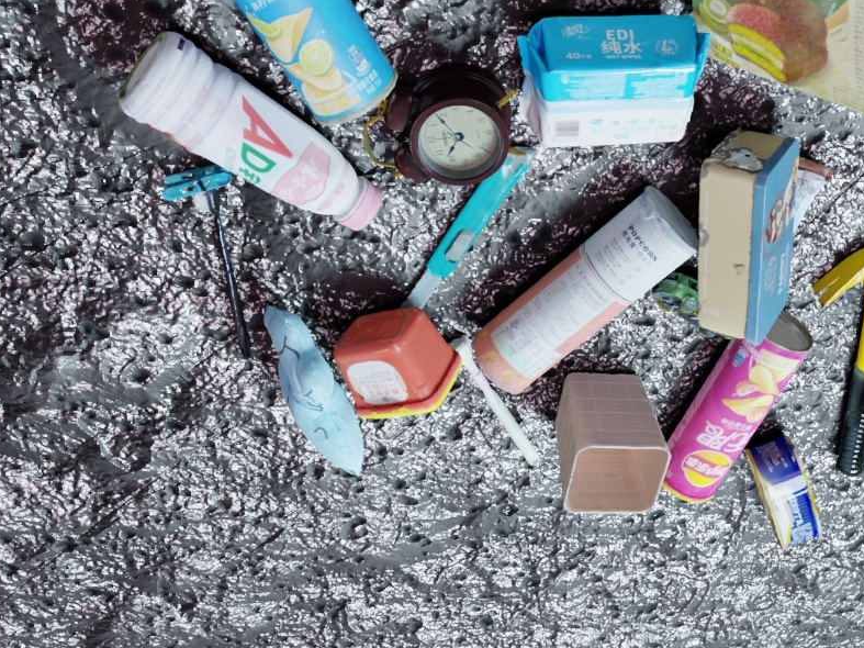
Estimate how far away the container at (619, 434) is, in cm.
96.8
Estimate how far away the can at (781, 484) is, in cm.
109.0
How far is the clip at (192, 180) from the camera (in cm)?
78.6
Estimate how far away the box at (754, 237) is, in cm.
85.1
